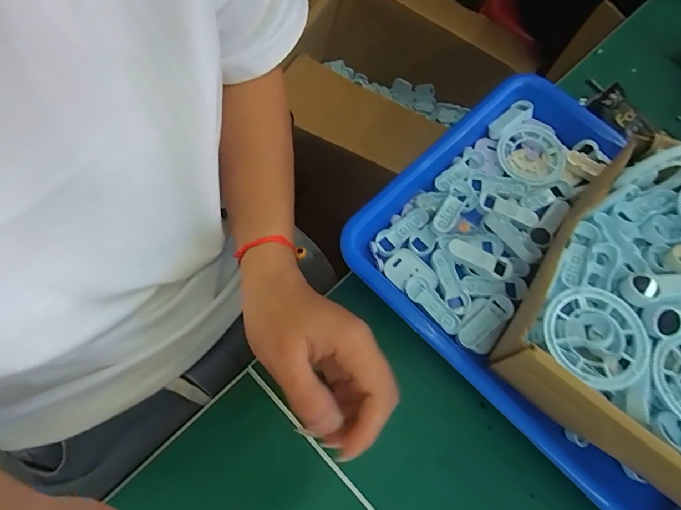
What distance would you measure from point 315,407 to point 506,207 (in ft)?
0.73

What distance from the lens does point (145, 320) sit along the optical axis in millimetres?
301

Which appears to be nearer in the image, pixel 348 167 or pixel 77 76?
pixel 77 76

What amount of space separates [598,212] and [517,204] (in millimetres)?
65

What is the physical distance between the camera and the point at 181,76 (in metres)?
0.20

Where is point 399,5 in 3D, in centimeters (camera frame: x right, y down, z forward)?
(10.6, -44.6, 69.5)

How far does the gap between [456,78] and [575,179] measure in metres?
0.51

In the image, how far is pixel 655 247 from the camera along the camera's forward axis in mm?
259

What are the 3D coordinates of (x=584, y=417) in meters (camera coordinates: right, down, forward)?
(0.140, 0.094, 0.224)

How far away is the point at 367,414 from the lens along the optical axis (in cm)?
21.0

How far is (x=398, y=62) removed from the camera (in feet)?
2.60

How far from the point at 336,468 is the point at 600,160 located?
1.065ft

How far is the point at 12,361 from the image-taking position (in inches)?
8.45

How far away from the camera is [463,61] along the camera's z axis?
723mm

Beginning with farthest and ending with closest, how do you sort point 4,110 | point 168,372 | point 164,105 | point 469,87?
1. point 469,87
2. point 168,372
3. point 164,105
4. point 4,110

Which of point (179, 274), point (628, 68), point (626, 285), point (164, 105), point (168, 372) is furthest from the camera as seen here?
point (628, 68)

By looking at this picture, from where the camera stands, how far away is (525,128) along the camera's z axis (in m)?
0.34

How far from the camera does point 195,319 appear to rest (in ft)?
1.07

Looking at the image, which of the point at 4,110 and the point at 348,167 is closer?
the point at 4,110

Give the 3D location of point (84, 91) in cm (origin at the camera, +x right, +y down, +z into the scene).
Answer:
(-12.0, -7.7, 18.2)

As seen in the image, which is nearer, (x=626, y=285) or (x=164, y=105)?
(x=164, y=105)

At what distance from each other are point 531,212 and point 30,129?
32.9 centimetres

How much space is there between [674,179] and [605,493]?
210 millimetres
